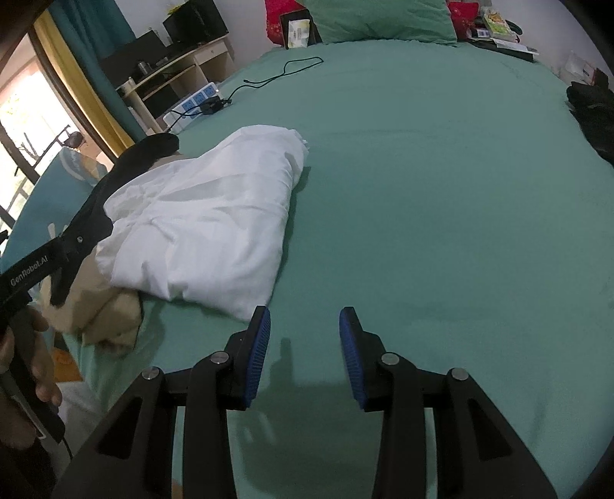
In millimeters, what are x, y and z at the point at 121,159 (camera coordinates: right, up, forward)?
(-294, 151, 266)

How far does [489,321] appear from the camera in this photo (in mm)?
119

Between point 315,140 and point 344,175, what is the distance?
3.41 inches

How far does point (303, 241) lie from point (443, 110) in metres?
0.288

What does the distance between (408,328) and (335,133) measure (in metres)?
0.246

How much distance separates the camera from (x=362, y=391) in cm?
6.6

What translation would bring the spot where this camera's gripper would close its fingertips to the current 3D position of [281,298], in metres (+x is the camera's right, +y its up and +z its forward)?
(-0.020, 0.004, 0.046)

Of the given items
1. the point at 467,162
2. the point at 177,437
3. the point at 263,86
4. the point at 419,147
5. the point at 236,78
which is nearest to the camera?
the point at 177,437

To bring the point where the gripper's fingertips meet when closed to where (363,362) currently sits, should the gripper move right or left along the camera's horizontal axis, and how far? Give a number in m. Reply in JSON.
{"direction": "right", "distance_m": 0.019}

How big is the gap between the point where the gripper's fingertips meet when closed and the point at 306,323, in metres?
0.033

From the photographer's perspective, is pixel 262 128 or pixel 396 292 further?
pixel 262 128

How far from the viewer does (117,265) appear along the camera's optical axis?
0.655 ft

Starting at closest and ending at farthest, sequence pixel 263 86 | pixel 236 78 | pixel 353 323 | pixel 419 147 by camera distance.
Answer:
pixel 353 323, pixel 419 147, pixel 263 86, pixel 236 78

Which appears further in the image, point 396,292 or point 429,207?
point 429,207

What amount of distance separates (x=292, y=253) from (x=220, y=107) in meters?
0.538

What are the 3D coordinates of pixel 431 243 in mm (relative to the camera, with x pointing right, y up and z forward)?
(95, 8, 162)

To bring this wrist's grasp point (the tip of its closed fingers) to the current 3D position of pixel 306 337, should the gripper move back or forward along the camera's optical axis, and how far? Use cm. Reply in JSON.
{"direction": "forward", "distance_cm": 2.5}

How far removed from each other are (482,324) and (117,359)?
35.2 centimetres

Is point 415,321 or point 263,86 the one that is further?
point 263,86

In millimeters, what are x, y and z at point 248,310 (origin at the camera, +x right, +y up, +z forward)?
(-44, -42, 172)

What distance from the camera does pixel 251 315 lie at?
0.172 meters

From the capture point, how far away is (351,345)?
8.7 centimetres

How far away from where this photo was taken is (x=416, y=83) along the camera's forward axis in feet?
1.044

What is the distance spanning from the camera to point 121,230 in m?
0.217

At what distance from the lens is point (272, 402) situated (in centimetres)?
13.5

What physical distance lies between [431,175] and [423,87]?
262 mm

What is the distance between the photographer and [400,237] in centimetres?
17.3
